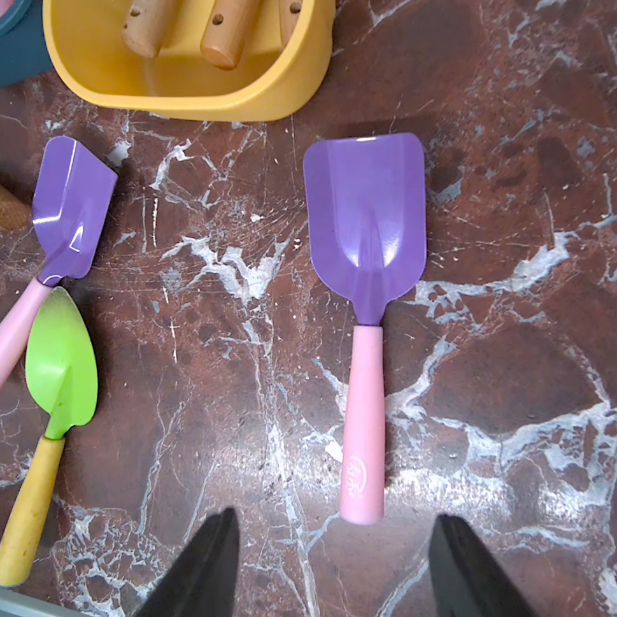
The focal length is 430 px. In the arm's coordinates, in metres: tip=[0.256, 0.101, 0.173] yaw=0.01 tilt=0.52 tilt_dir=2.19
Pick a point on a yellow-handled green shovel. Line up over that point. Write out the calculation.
Yellow-handled green shovel: at (62, 358)
Where the gripper would land: (423, 367)
Gap right in the image ≈ -0.275 m
Gap up in the image ≈ -0.012 m (measured in the arm's xy plane; from this camera angle, the point appears above the landing spot)
Image right, in the arm's axes = (cos(yaw), sin(yaw)) = (cos(0.01), sin(0.01)) = (1.000, 0.010)
Image up, in the arm's axes = (-sin(yaw), cos(yaw)) = (-0.010, 1.000)
Move = gap right × image right + gap up × image up = -0.275 × (1.000, 0.010) + (-0.012) × (-0.010, 1.000) = (-0.275, -0.015) m
Target = tip + move = (0.256, 0.101) + (-0.275, -0.015) = (-0.019, 0.086) m
Length of the move = √((-0.275)² + (-0.015)²) = 0.275 m
Lined up to begin with (within 0.02 m)? 0.275 ≥ 0.02, so no
